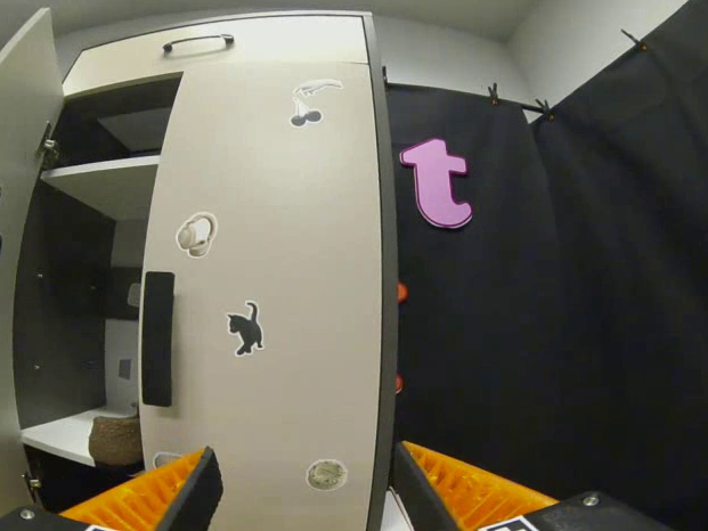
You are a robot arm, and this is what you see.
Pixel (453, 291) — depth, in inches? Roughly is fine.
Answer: 33 in
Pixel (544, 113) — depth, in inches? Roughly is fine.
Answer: 39 in
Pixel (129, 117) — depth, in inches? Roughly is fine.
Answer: 20 in
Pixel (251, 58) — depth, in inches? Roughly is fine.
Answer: 17 in
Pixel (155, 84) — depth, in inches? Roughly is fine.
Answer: 17 in
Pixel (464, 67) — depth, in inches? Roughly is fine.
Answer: 64 in
